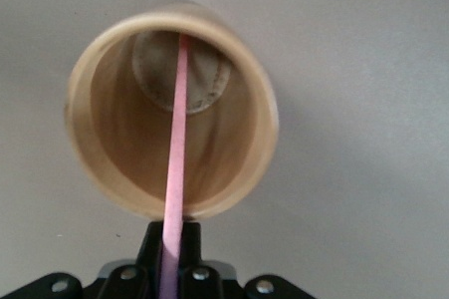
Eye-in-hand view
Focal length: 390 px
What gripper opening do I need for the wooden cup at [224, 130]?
Approximately 7.9 centimetres.

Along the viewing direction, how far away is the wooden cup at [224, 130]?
20.7 centimetres, roughly.

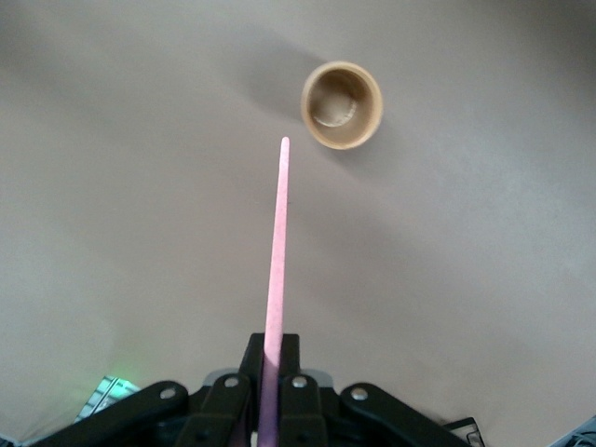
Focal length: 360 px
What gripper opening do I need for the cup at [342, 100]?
Approximately 8.0 centimetres.

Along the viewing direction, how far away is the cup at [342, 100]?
46.1 centimetres, roughly.

